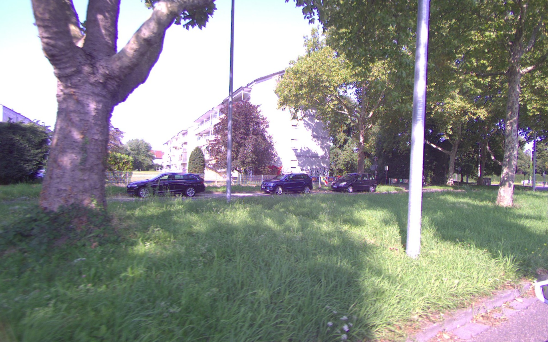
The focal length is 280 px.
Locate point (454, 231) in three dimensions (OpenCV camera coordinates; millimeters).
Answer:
(3553, 1120, 5587)

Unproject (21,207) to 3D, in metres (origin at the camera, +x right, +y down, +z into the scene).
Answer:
(-6.56, 0.86, 7.24)

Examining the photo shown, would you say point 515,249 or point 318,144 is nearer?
point 515,249

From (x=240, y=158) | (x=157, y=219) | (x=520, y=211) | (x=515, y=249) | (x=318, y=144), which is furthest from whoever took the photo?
(x=318, y=144)

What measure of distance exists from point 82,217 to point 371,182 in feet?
83.8

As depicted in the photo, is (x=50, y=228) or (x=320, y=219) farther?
(x=320, y=219)

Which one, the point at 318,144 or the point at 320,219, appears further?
the point at 318,144

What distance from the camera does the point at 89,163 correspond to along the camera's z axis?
417 cm

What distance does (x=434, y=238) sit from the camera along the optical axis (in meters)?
5.16

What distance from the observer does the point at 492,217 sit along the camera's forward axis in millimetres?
7436

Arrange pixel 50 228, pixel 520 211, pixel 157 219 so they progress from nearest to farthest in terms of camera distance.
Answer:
pixel 50 228 < pixel 157 219 < pixel 520 211

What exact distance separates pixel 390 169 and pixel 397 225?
4653cm

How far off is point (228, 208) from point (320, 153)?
1339 inches

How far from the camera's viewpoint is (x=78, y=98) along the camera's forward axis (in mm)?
4041

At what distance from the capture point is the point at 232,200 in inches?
403

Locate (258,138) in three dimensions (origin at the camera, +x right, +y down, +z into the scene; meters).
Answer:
(-1.86, -3.45, 29.46)

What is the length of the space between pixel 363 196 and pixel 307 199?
2914 mm

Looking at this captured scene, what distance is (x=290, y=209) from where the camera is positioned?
8.25 metres

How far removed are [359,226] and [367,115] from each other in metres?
25.2

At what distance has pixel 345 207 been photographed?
8328mm

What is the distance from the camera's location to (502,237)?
530 centimetres

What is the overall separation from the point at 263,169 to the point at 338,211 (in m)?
23.7

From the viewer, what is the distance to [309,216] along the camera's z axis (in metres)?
7.03
